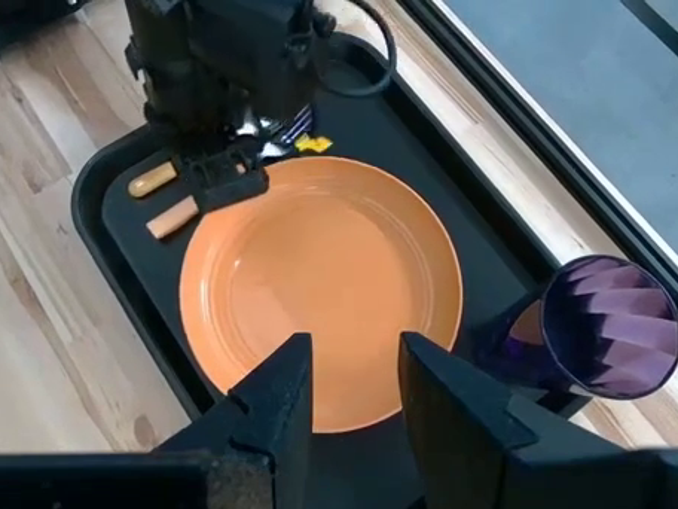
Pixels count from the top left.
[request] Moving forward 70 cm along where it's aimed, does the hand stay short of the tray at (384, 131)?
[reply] no
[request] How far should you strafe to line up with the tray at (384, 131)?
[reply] Best guess: 2.4 in to the right.
